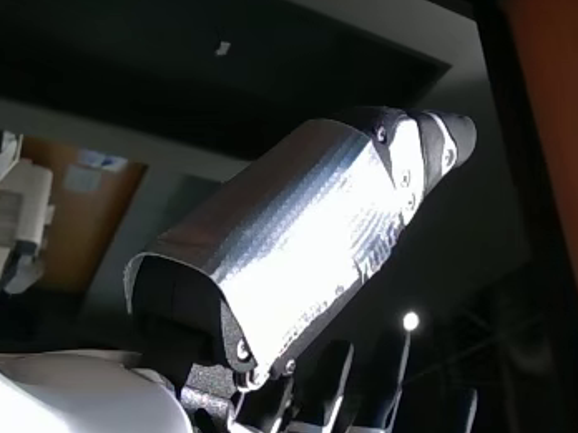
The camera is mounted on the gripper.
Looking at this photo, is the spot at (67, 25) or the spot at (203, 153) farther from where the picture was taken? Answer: spot at (203, 153)
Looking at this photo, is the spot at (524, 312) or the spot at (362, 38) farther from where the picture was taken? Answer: spot at (524, 312)
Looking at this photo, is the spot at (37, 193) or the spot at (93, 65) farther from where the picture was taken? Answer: spot at (37, 193)
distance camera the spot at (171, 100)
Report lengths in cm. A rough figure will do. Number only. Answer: 295
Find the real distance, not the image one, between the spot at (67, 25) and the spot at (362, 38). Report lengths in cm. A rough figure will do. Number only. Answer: 113
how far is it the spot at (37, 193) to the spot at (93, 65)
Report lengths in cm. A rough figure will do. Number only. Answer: 142
